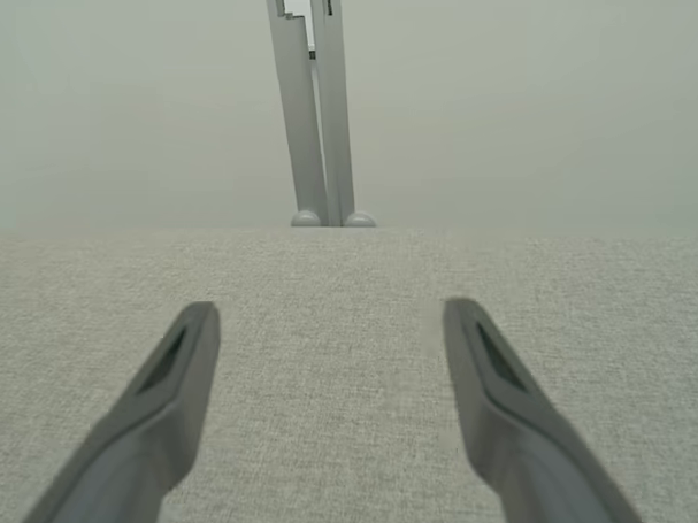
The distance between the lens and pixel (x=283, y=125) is 67 cm.
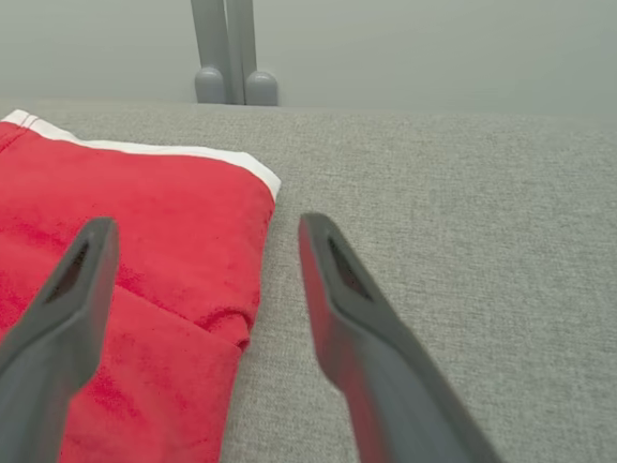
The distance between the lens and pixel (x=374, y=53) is 62 cm.
